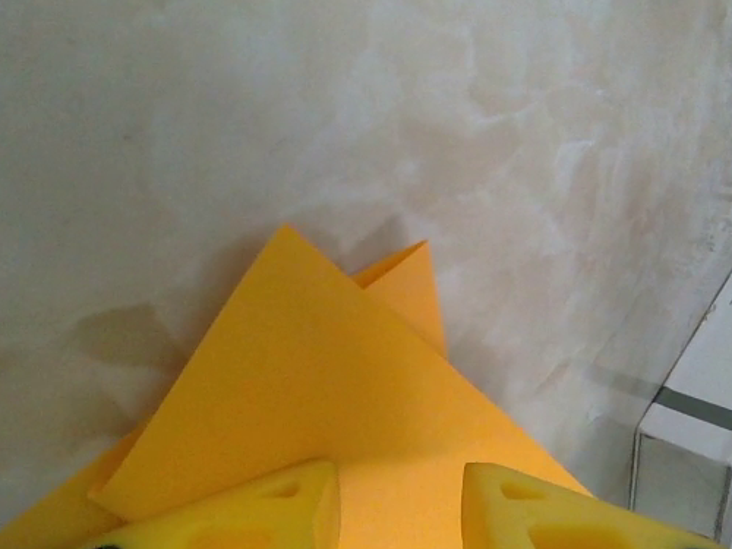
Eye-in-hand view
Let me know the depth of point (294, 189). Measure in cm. 8.0
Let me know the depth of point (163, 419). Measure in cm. 7.2
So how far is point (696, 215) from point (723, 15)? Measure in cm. 8.1
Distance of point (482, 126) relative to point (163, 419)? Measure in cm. 7.6
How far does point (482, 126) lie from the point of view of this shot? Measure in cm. 11.0
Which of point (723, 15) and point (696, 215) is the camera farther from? point (696, 215)
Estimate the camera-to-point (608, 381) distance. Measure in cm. 20.5
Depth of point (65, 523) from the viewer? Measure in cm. 6.7
